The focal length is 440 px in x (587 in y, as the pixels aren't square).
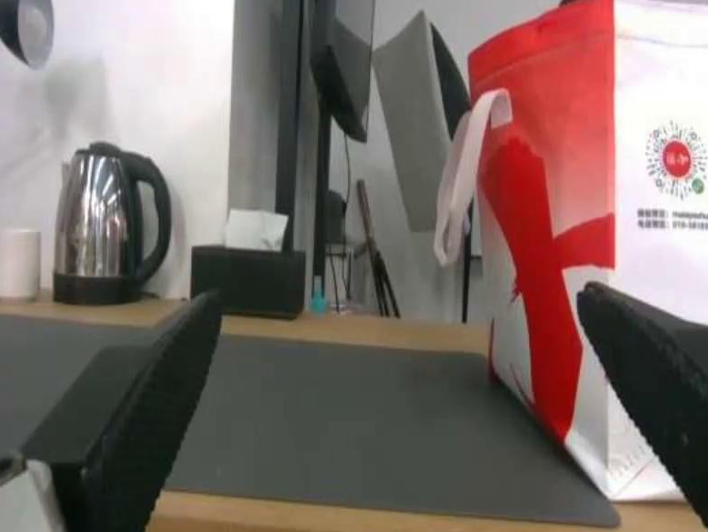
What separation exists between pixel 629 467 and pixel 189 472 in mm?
327

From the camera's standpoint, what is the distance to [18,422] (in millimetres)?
383

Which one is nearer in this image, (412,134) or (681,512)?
(681,512)

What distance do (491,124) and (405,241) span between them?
10.025 feet

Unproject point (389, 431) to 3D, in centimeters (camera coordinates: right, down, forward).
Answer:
(3.5, 11.8, 42.0)

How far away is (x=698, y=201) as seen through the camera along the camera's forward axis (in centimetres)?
32.0

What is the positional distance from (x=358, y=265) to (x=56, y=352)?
275.3 centimetres

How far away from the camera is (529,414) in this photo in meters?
0.47

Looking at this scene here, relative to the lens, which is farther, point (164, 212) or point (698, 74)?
point (164, 212)

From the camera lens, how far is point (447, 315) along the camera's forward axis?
3.42 meters

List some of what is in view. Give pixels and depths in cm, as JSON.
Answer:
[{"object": "steel kettle", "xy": [104, 222], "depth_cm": 85.1}, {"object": "mat", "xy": [307, 418], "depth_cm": 43.5}, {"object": "small white cup", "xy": [16, 262], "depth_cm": 81.5}, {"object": "bag", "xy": [653, 199], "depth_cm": 32.2}, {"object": "tissue box", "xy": [249, 277], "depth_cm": 85.6}]

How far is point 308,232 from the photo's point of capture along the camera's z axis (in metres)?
1.41

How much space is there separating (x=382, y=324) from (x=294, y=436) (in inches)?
19.93

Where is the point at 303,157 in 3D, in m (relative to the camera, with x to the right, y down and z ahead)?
(-0.149, -0.244, 1.335)

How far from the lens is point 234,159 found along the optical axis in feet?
3.25

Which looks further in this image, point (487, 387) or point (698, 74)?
point (487, 387)

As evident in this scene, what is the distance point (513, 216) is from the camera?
1.298 feet

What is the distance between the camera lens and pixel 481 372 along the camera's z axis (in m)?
0.61
